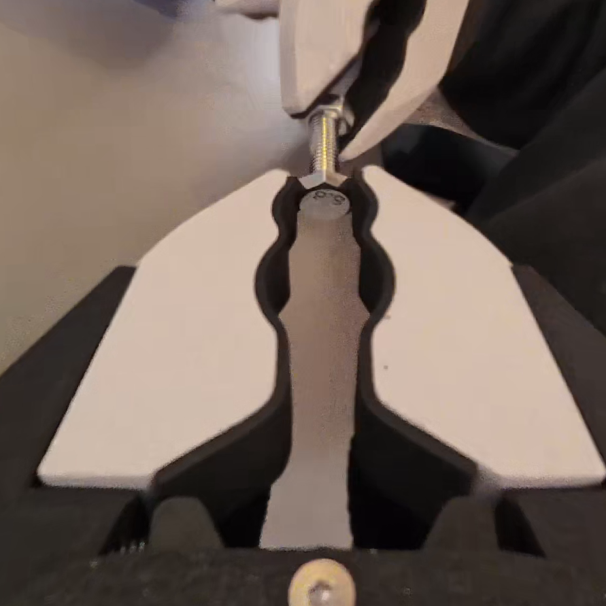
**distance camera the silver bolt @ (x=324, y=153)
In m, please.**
0.137

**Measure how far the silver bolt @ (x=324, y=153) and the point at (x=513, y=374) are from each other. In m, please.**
0.082

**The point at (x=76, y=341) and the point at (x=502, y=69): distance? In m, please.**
0.410

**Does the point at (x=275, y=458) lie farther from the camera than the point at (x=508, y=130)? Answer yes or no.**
No

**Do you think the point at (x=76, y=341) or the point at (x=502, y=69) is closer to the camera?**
point at (x=76, y=341)

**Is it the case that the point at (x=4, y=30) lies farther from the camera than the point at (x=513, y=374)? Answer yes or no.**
Yes

